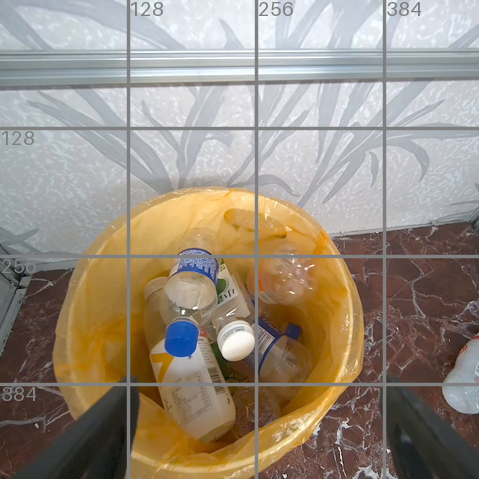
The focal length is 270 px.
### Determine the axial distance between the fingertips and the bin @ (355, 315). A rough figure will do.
~123 mm.

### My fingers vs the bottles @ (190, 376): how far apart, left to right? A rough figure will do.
Left 71 mm.

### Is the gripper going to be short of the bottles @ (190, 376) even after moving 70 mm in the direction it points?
Yes.

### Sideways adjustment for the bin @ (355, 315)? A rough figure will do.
Right 86 mm.

